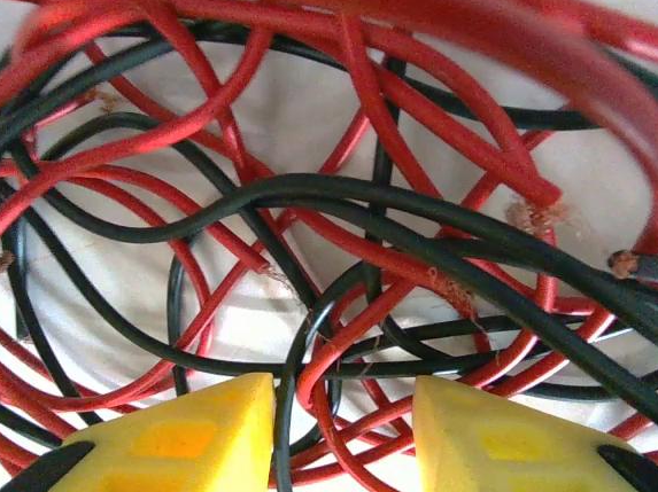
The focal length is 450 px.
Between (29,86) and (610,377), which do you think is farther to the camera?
(29,86)

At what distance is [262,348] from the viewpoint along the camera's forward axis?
0.13 m

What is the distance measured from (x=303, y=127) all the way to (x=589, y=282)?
0.223 ft

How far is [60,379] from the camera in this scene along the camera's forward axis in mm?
139

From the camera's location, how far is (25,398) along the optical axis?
5.34 inches

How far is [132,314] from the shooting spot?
0.14 meters

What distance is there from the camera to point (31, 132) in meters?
0.12

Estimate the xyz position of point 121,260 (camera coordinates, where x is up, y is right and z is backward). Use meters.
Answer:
(-0.004, -0.060, -0.131)

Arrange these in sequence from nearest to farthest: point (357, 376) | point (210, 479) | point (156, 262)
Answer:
point (210, 479)
point (357, 376)
point (156, 262)

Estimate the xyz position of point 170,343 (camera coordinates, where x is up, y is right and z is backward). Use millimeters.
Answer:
(-28, -45, -130)

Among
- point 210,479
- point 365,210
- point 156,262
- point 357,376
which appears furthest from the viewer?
point 156,262

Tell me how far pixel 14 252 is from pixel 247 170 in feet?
0.27

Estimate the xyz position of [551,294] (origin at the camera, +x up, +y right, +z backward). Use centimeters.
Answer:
(-1.0, 4.5, -9.0)

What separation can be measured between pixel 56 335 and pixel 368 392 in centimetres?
10.2

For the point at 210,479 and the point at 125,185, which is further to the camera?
the point at 125,185

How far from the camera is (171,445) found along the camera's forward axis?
0.07 m

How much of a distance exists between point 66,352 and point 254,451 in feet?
0.33

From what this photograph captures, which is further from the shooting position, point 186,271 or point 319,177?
point 186,271

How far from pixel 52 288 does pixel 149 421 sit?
90 millimetres

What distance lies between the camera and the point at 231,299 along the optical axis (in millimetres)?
125

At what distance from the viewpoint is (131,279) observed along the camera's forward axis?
0.13m

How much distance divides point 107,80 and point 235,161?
36mm

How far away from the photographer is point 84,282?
0.13 m
